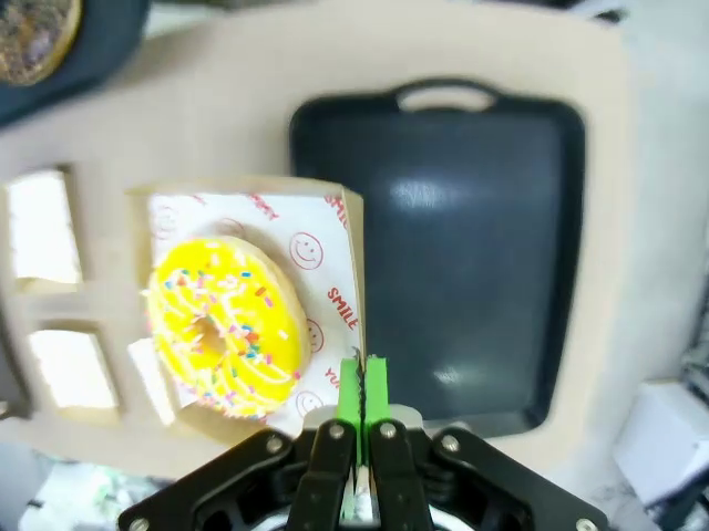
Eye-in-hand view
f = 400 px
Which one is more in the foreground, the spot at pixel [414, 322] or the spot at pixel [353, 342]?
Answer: spot at pixel [353, 342]
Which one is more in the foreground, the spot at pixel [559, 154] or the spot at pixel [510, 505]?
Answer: spot at pixel [510, 505]
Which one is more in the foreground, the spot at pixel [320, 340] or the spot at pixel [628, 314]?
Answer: spot at pixel [320, 340]
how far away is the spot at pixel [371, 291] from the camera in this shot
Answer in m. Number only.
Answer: 0.406
